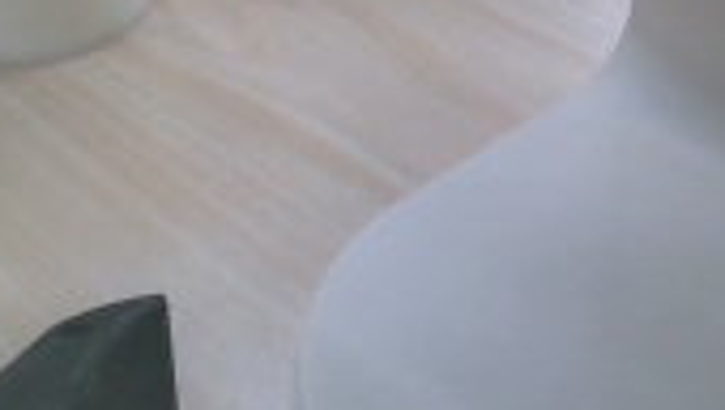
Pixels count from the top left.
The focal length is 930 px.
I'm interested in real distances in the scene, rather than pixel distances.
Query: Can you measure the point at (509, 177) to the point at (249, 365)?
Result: Somewhere around 6.3 cm.
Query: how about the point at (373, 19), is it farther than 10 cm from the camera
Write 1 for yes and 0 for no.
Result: 1
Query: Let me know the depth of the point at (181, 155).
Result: The camera is 22.0 cm from the point at (181, 155).
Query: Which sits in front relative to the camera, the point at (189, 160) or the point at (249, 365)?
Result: The point at (249, 365) is closer.
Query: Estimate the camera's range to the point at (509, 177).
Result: That's 18.7 cm.
